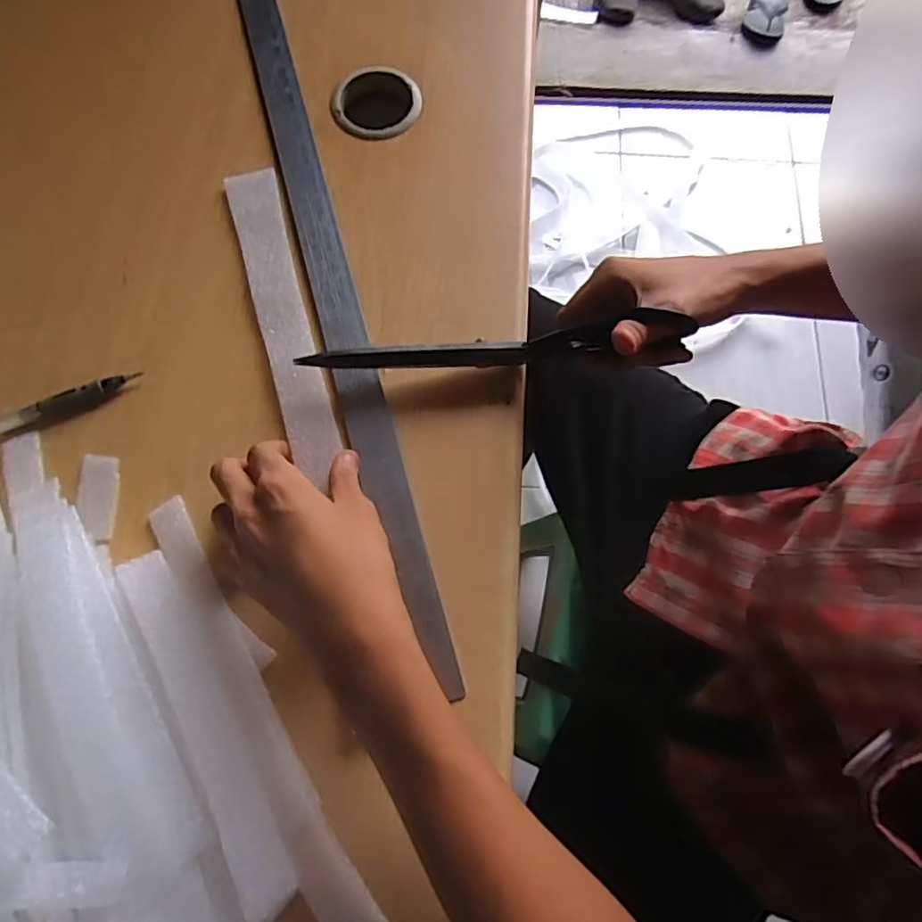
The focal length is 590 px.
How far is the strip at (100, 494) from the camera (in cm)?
36.6
